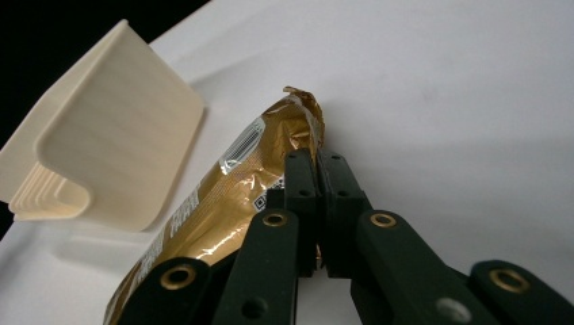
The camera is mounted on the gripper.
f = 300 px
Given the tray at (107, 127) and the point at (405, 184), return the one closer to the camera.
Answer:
point at (405, 184)
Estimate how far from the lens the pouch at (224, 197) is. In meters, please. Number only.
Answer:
0.136
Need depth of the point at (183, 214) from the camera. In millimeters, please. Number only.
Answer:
161
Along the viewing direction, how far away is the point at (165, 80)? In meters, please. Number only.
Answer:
0.229
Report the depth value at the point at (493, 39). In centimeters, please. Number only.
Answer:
13.1
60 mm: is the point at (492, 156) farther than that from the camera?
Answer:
Yes
